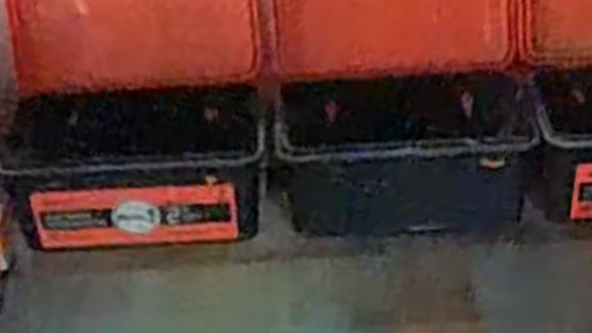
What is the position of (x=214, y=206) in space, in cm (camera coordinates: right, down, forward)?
(-4.4, 2.2, 59.0)

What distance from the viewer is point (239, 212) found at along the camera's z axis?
60.0 cm

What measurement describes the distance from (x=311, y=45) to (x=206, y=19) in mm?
63

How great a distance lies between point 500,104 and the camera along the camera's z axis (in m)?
0.61

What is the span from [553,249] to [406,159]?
0.10m

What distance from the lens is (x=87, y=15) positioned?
0.63 metres

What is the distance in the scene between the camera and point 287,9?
0.63 m

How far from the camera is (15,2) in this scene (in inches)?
24.52

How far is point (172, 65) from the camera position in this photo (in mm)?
637

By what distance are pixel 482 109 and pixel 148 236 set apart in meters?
0.20

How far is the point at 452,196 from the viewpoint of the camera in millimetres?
603

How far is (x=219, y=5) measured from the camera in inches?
24.65

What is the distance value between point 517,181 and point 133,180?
0.698 ft

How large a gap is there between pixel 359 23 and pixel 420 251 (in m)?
0.14

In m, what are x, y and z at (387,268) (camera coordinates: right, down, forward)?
(0.053, 0.059, 0.614)

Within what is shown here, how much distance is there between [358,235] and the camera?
2.009 feet

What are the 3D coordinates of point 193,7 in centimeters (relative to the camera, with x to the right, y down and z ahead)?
(-5.9, -9.2, 62.7)

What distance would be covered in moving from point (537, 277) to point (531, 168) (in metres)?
0.06
